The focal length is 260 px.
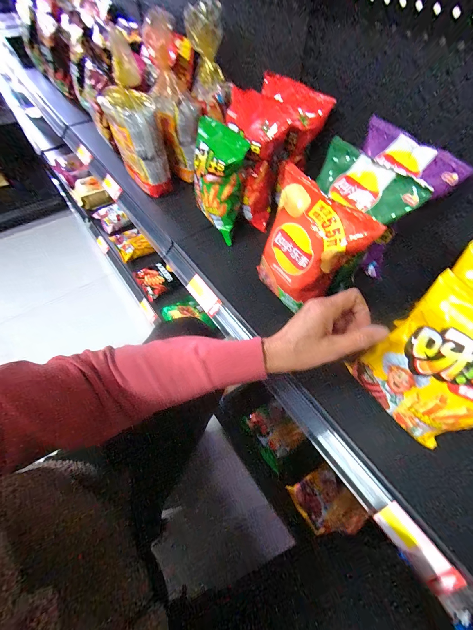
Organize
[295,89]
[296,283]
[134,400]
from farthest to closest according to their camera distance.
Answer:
[295,89] > [296,283] > [134,400]

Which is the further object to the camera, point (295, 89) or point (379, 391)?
point (295, 89)

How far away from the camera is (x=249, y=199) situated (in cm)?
54.6

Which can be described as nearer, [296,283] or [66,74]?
[296,283]

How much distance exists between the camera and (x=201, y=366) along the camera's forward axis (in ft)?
1.080

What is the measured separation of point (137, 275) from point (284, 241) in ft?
2.039

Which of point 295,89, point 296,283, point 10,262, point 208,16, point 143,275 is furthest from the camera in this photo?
point 10,262

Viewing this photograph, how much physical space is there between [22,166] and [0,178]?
103 mm

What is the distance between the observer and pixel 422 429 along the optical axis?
33.6 cm

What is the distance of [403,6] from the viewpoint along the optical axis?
35.5 cm

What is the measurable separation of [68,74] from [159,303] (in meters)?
0.812

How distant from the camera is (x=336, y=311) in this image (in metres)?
0.308

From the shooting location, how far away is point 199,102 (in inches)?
23.57

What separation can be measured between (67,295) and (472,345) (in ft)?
4.449

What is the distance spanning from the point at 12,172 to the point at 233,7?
1144 millimetres

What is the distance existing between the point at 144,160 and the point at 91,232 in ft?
2.155

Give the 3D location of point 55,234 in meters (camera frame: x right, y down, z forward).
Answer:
(-0.792, -0.351, 1.154)

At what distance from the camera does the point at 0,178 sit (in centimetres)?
114.6

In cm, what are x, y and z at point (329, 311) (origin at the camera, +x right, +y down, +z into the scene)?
(10.8, -0.5, 30.6)

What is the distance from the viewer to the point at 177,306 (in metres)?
0.852

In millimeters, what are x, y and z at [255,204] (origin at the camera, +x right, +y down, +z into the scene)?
(41, -230, 552)

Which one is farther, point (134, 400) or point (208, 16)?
point (208, 16)

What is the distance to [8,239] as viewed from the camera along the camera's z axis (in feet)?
3.741
